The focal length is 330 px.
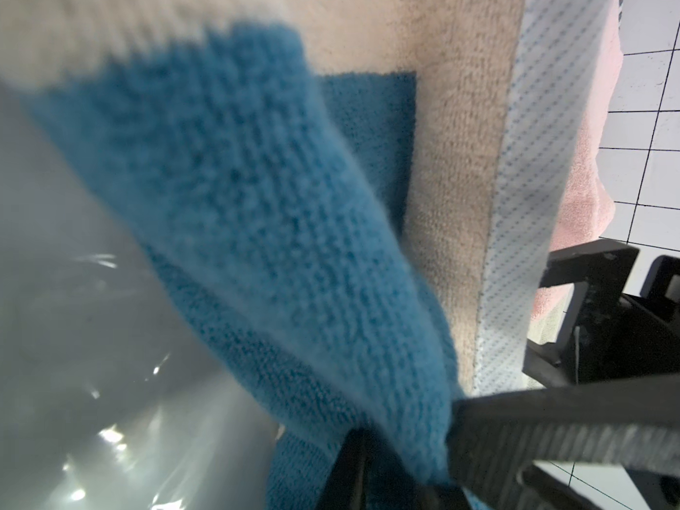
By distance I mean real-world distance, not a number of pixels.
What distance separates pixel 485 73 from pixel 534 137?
0.059 ft

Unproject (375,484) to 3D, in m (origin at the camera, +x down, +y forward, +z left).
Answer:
(0.054, 0.084, -0.009)

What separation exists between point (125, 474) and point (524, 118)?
0.127 metres

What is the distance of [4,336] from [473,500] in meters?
0.100

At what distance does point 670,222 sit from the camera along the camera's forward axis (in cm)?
45.1

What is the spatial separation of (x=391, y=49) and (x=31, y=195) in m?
0.083

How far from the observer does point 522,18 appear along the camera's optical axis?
6.5cm

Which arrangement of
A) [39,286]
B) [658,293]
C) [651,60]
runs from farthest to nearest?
1. [651,60]
2. [658,293]
3. [39,286]

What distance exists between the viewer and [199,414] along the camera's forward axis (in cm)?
10.2

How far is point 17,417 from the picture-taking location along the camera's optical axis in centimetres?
7.2

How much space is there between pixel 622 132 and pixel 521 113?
0.607m

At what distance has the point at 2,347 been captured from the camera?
0.221 feet

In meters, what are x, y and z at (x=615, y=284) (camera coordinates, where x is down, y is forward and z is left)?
(0.011, 0.123, -0.113)

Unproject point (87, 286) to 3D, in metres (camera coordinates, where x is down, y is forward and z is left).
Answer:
(0.006, 0.074, 0.052)

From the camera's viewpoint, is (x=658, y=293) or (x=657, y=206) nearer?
(x=658, y=293)

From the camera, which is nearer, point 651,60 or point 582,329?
point 582,329

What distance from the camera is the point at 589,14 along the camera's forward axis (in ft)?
0.203

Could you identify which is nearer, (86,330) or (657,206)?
(86,330)

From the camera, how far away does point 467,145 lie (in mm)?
78

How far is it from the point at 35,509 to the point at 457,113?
0.125 meters

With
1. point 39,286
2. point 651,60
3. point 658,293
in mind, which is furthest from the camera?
point 651,60

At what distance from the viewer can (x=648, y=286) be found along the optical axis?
0.411 feet

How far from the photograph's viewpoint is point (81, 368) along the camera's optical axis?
0.255ft
